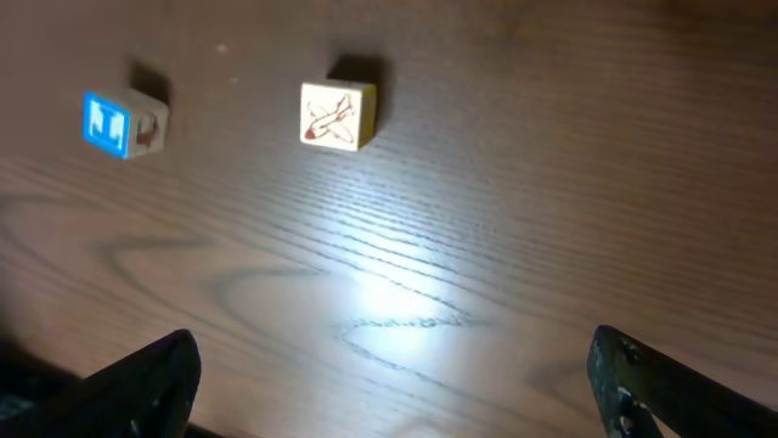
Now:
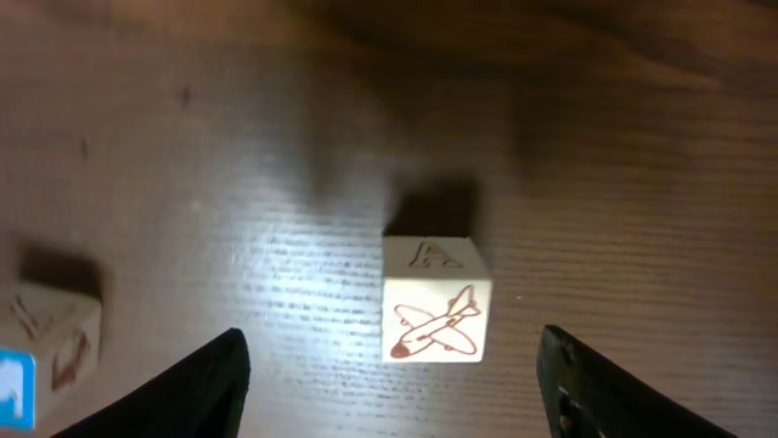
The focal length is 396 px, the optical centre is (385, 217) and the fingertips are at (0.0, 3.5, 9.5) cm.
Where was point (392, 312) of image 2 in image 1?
[305, 107]
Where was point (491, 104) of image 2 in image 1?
out of view
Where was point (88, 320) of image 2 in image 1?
[159, 111]
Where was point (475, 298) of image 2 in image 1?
[352, 103]
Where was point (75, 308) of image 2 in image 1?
[154, 103]
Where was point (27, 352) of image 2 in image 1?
[126, 109]
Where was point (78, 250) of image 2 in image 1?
[159, 71]
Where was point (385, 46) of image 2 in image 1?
out of view
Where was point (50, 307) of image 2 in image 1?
[141, 99]
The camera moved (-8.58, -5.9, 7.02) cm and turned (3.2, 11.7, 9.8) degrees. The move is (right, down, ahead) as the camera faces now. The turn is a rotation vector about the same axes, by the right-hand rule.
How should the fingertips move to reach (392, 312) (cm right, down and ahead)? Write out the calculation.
In image 1: (305, 107)
Lens distortion: small
With the camera's turn undone = (305, 107) rotated by (-3.2, -11.7, -9.8) degrees = (201, 147)
Shift in x = 201 - 392 = -191 px
Pixels from centre = 201 - 385 = -184 px
Depth = (focal length · move right - pixels from centre · move ahead) / shift = (396 · (-8.58) - (-184) · 7.02) / (-191) = (-3397.68 - (-1291.68)) / (-191) = -2106 / (-191) = 11.0 cm
Right of the camera = (x - centre x) · depth / focal length = (392 - 385) · 11.0 / 396 = 0.2 cm
Down from the camera = (y - centre y) · depth / focal length = (312 - 217) · 11.0 / 396 = 2.6 cm
Offset = (right, down, depth) - fingertips = (0.2, 2.6, 11.0) - (0.0, 3.5, 9.5) = (0.2, -0.9, 1.5) cm
Between the fingers? no
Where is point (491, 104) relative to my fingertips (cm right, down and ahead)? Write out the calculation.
In image 1: out of view, so can't triangulate
Estimated depth ≈ 12.2 cm
Right of the camera = (x - centre x) · depth / focal length = (491 - 385) · 12.2 / 396 = 3.3 cm
Down from the camera = (y - centre y) · depth / focal length = (104 - 217) · 12.2 / 396 = -3.5 cm
Offset = (right, down, depth) - fingertips = (3.3, -3.5, 12.2) - (0.0, 3.5, 9.5) = (3.3, -7.0, 2.7) cm
Between the fingers? no
